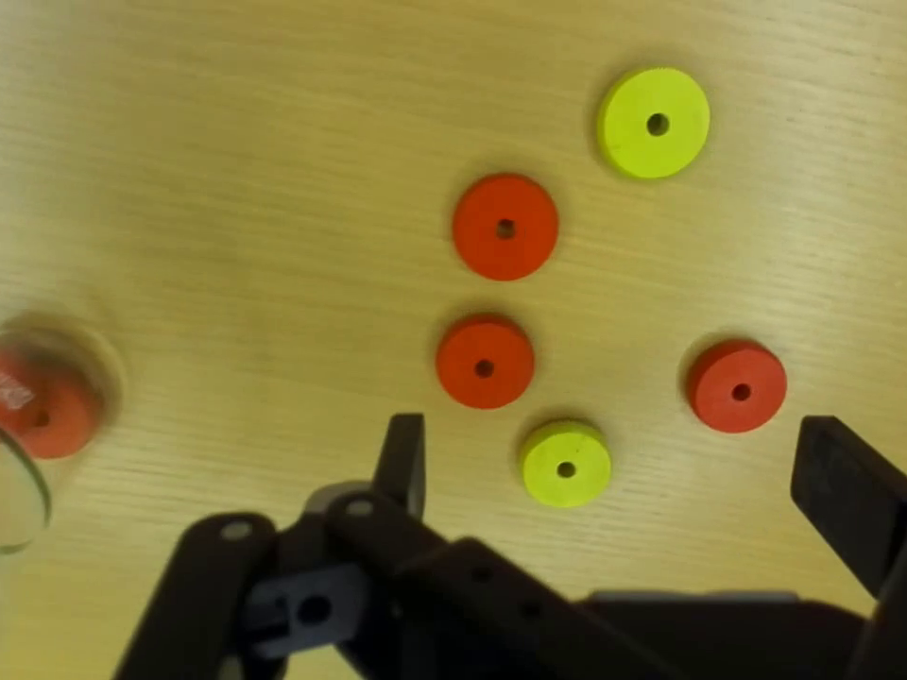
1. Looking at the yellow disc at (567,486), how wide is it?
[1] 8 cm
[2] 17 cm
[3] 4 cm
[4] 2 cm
3
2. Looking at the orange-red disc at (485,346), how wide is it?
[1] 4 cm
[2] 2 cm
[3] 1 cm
1
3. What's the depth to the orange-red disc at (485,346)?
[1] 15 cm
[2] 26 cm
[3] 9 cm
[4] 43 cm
2
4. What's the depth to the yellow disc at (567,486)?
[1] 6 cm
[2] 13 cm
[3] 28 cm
3
